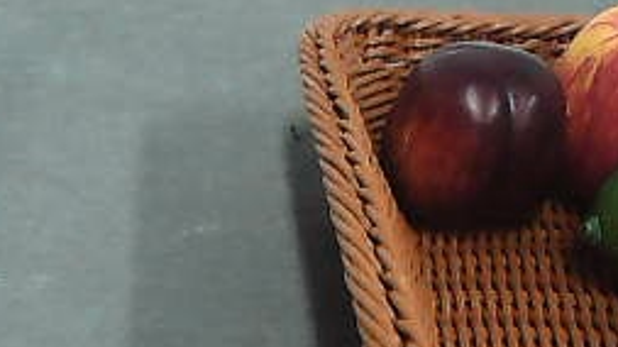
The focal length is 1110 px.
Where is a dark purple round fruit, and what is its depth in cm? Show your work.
Pixel: (477, 123)
Endpoints: (473, 42), (473, 226)
Apparent span = 226 - 42 = 184 px
True span ≈ 6.3 cm
Depth = focal length · true span / apparent span = 1110 · 6.3 / 184 = 38.0 cm
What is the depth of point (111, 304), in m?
0.364
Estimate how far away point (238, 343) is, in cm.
35.1
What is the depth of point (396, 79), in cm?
43.2
